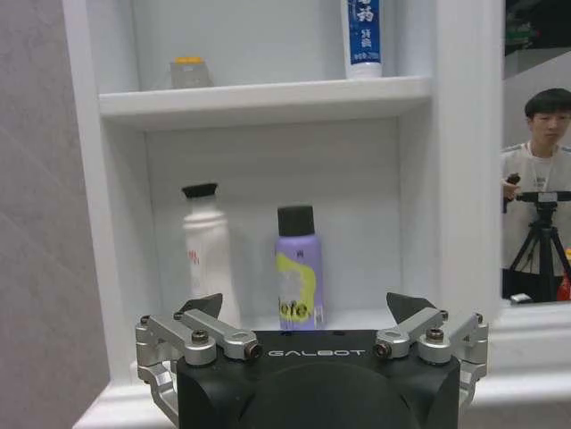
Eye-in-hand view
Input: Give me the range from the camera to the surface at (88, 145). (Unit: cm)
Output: Around 27.9cm.
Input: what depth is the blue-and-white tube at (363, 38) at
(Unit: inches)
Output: Its depth is about 13.0in.
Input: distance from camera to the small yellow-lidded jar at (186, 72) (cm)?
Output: It's about 33.8cm away.
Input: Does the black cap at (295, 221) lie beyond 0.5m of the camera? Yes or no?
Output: no
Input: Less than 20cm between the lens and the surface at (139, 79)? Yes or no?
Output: no
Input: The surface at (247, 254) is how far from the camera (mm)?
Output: About 388mm from the camera.
